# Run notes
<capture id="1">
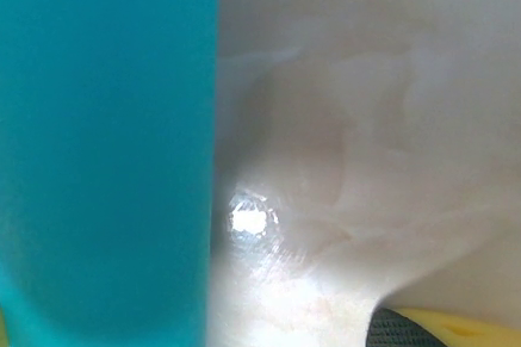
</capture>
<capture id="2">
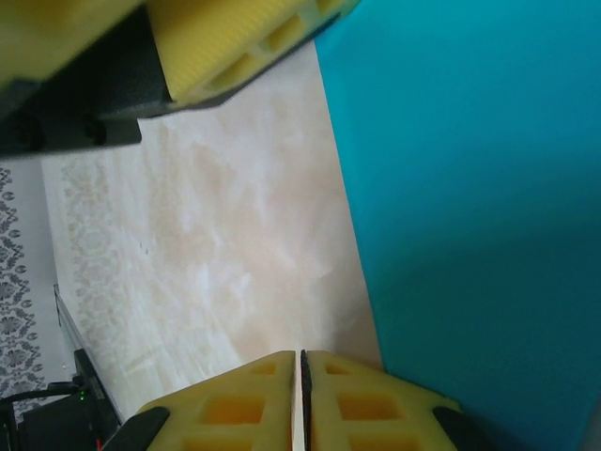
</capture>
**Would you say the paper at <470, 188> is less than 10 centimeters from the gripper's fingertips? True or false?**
True.

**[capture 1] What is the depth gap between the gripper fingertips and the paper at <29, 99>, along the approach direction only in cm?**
Around 1.3 centimeters to go.

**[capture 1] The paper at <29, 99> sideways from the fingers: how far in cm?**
I'd say 3.1 centimeters to the left.

